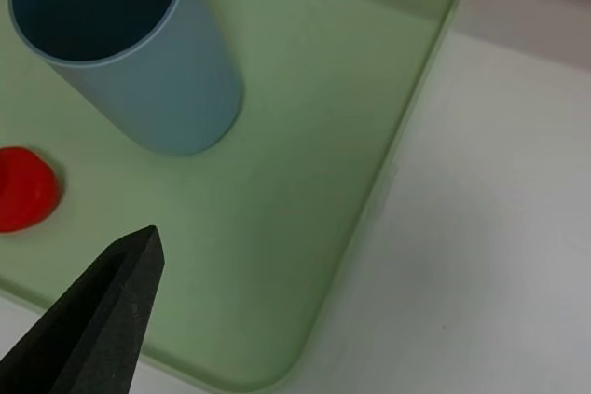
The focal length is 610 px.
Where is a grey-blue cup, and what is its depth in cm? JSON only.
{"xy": [112, 17], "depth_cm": 28.6}
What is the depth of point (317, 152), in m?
0.32
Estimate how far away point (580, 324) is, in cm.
29.0
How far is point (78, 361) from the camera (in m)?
0.08
